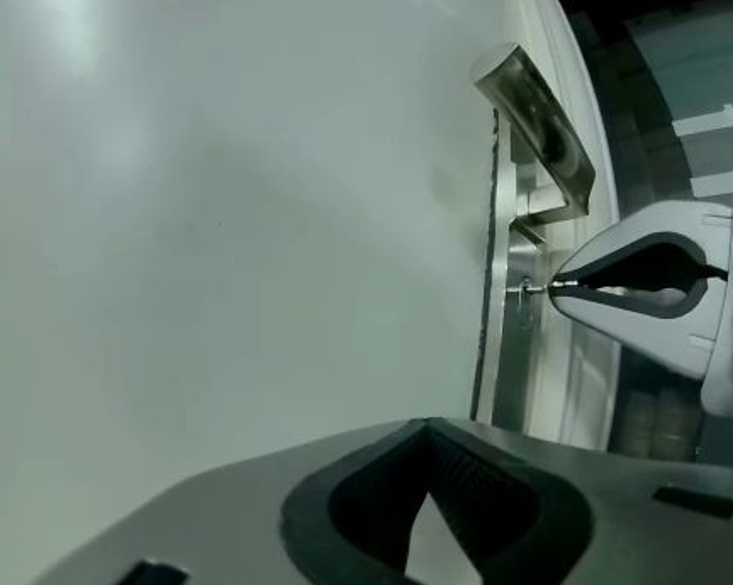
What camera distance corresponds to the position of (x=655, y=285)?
99mm

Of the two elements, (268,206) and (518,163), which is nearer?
(268,206)

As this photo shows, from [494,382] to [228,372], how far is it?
0.145 m

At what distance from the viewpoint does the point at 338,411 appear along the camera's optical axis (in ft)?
0.349

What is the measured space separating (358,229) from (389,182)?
0.032 m

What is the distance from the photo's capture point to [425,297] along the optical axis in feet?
0.432

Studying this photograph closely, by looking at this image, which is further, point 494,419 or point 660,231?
point 494,419

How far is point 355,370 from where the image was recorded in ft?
0.366

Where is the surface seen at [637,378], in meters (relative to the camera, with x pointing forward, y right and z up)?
(0.260, 0.430, -0.146)

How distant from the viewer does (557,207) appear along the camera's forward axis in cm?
13.9

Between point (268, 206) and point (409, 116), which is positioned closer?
point (268, 206)

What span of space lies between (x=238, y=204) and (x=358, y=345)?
74 mm

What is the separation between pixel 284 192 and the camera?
0.100 metres

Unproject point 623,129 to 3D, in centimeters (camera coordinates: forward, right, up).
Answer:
(32.3, 53.2, 37.0)

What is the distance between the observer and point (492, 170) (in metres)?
0.168

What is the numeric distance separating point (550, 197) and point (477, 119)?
8.4 cm

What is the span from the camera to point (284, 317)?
99 millimetres

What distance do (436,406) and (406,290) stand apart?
0.225ft

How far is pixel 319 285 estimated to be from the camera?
106 mm

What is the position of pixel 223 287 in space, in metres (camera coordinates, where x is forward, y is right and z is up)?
(0.089, -0.051, 0.002)

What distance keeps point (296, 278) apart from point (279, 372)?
0.036 metres
